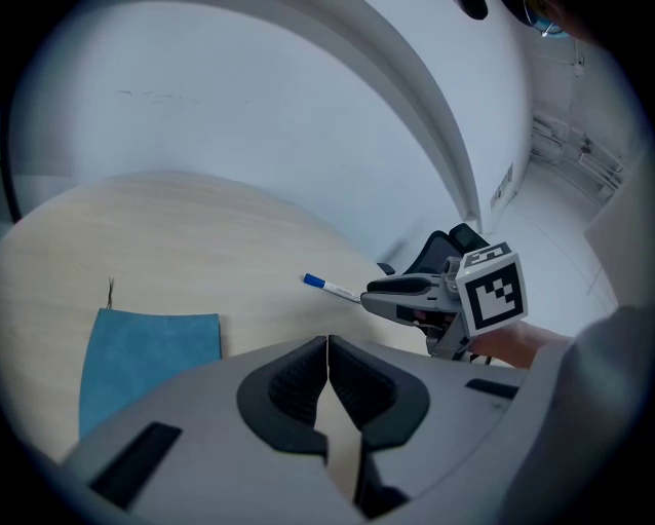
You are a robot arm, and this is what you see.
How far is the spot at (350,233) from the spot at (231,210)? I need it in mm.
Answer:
Approximately 777 mm
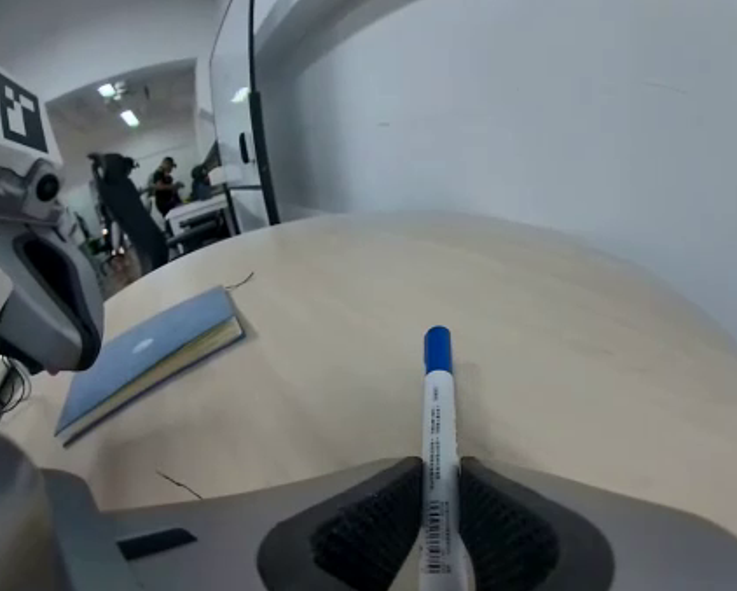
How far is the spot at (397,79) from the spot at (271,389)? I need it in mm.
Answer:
Approximately 917 mm
